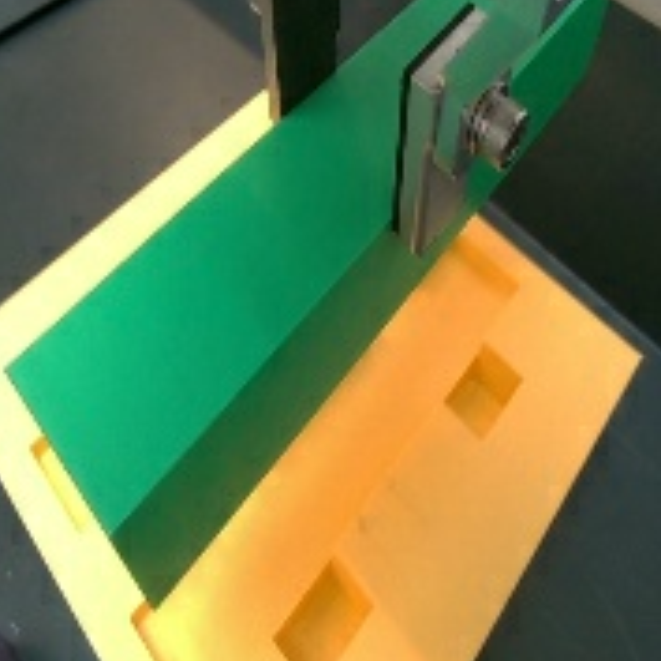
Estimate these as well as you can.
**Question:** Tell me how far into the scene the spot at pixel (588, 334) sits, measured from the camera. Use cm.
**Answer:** 27.6 cm

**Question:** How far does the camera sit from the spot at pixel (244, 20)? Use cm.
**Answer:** 45.8 cm

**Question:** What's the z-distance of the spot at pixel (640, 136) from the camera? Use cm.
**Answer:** 29.9 cm

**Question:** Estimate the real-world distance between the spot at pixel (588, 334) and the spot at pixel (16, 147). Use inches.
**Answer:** 14.6 in

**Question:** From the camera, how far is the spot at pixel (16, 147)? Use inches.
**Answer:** 15.5 in

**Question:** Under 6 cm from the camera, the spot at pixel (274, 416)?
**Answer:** No

